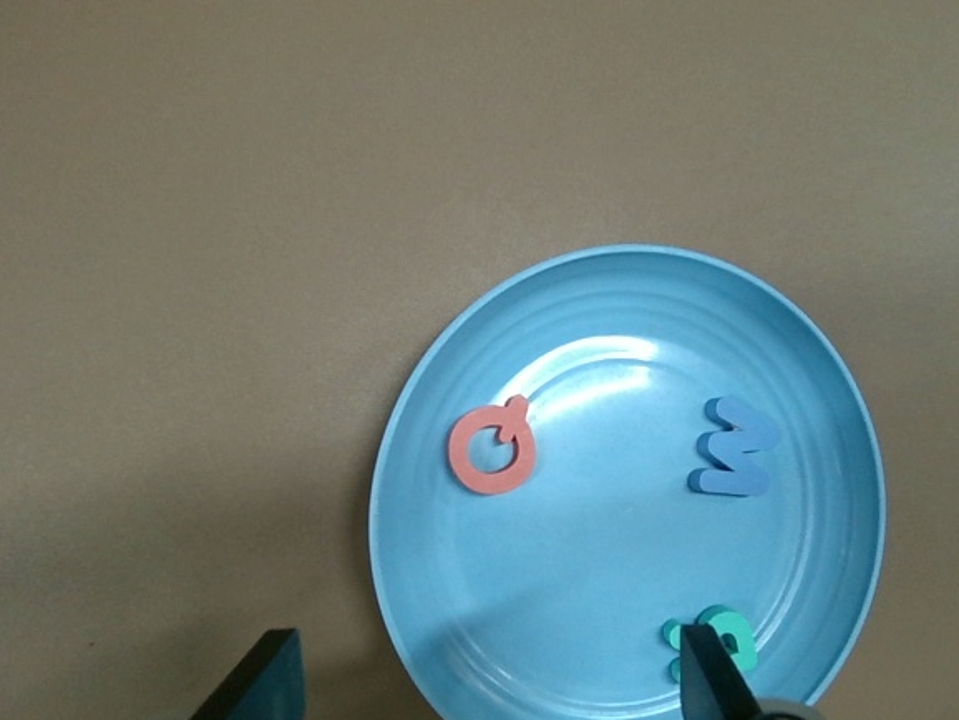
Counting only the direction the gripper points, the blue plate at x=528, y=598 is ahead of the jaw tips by 7 centimetres.
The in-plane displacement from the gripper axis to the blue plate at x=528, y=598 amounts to 1 centimetre to the right and 2 centimetres down.
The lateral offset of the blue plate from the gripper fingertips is 1 centimetre right.
